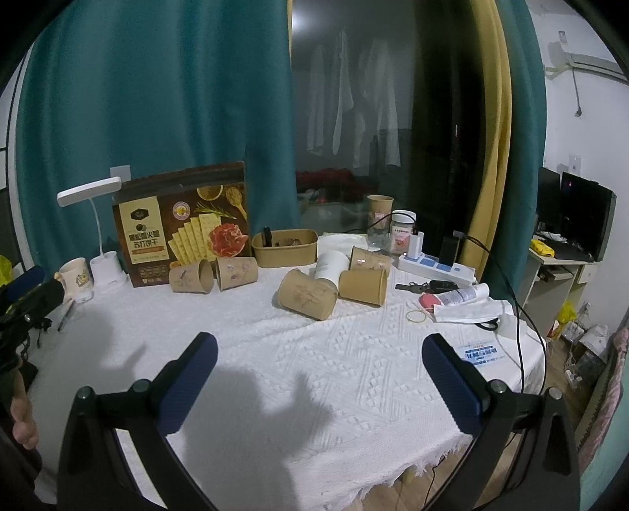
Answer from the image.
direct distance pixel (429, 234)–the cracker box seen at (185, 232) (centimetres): 101.3
